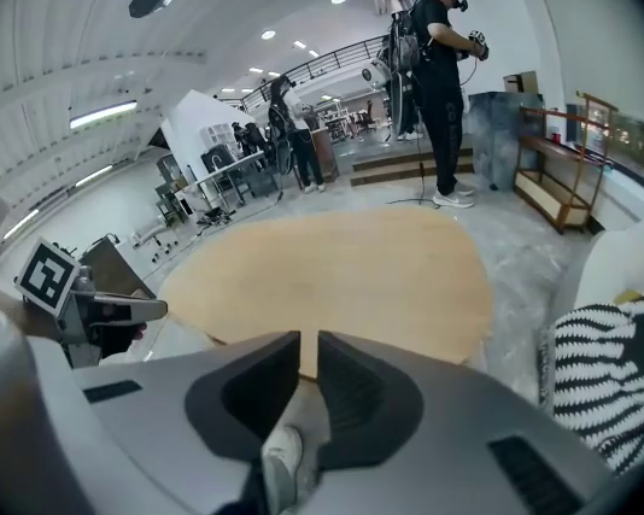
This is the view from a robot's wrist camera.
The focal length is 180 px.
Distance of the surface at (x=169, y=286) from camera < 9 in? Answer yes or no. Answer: no
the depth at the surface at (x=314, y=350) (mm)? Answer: 253
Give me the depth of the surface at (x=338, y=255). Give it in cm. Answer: 41.4
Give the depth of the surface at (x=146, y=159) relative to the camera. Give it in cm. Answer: 375.8
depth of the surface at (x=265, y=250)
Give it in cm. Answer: 53.3
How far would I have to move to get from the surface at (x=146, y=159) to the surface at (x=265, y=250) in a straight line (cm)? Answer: 687.2
